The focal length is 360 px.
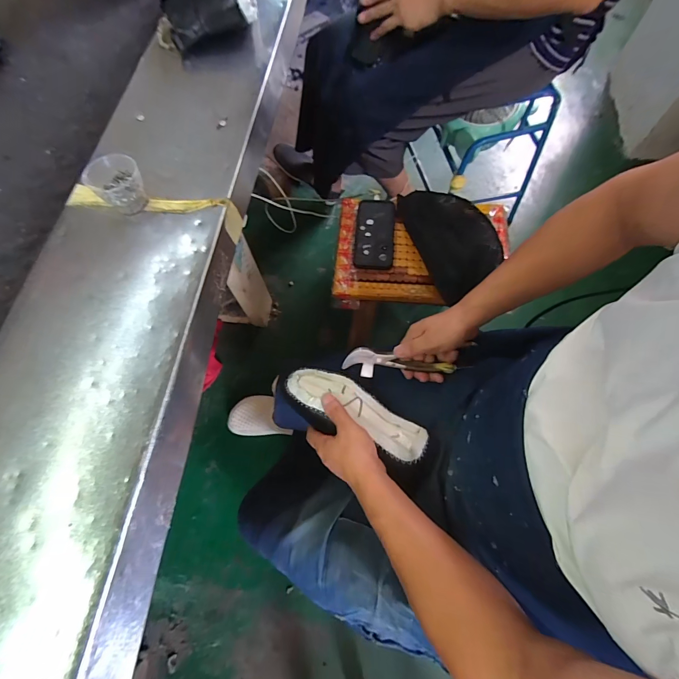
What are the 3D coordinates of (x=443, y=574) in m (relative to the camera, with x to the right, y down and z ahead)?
(0.103, 0.232, 0.352)

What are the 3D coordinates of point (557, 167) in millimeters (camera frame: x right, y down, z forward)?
(903, -712, 1471)

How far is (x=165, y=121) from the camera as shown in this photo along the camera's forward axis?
0.531m

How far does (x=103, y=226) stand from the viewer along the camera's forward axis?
18.54 inches

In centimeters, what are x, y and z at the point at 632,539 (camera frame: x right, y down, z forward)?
(18.3, 12.5, 22.2)

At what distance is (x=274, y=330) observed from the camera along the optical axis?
1193 mm

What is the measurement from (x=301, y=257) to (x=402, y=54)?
0.666m

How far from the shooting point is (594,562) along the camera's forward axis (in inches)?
9.51

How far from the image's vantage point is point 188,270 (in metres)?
0.443

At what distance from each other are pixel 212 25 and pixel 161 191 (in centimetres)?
31.8

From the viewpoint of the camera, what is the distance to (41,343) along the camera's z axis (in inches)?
16.07

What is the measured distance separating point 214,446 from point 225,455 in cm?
4.3

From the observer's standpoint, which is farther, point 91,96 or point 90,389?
point 91,96

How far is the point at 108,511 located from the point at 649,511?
442 millimetres

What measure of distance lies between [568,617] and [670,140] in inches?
60.75

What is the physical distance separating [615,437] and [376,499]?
247 mm

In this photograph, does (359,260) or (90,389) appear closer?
(90,389)

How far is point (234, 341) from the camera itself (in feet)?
3.747

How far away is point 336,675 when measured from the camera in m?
0.835

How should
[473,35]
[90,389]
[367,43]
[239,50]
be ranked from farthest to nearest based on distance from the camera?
[367,43], [473,35], [239,50], [90,389]

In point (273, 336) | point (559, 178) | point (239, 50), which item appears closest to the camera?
point (239, 50)

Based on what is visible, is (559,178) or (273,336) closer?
(273,336)

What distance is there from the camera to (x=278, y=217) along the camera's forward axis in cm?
101.5
